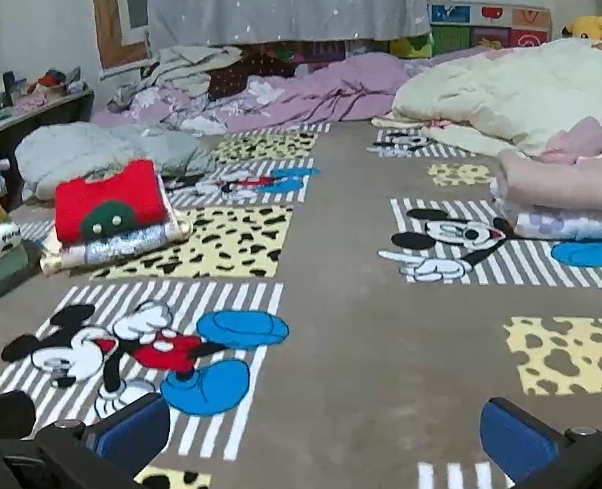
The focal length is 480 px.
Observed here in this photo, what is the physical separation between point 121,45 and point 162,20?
0.286 m

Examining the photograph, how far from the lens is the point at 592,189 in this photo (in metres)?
0.590

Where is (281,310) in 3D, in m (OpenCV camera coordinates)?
(-0.024, 0.079, 0.570)

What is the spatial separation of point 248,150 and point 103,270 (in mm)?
678

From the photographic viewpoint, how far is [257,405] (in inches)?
17.03

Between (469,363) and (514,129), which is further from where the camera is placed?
(514,129)

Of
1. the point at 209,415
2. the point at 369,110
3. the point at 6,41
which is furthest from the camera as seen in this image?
the point at 6,41

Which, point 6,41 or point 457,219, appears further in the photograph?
point 6,41

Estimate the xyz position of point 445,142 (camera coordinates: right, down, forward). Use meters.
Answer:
(0.365, -0.265, 1.162)

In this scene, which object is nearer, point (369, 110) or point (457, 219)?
point (457, 219)

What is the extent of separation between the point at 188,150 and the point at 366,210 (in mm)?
547

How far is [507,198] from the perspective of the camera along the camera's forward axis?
25.59 inches

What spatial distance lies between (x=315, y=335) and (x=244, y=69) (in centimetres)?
144.5

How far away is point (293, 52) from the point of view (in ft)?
6.109

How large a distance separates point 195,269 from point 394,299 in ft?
0.967

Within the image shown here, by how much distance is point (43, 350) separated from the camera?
1.767 feet

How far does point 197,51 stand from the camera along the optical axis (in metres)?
1.726

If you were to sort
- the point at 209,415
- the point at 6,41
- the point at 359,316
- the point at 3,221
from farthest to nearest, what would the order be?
the point at 6,41
the point at 3,221
the point at 359,316
the point at 209,415

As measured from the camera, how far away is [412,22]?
1.698 meters

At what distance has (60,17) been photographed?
1.880m

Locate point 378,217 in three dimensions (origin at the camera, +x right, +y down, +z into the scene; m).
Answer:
(0.130, -0.046, 0.792)

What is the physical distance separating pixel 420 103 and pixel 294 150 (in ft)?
1.289

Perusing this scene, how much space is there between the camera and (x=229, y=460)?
37.6cm
